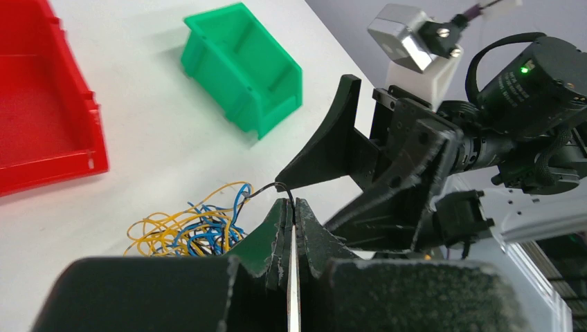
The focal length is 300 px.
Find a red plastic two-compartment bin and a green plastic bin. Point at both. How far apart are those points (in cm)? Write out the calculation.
Red plastic two-compartment bin: pixel (52, 137), depth: about 31.2 cm
Green plastic bin: pixel (235, 53), depth: about 50.4 cm
Difference across the image: about 22.3 cm
Depth difference = 50.4 - 31.2 = 19.2 cm
Total distance = sqrt(difference across the image^2 + depth difference^2) = sqrt(22.3^2 + 19.2^2) = 29.4 cm
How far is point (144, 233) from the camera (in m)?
0.321
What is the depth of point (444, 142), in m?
0.183
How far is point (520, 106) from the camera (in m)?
0.219
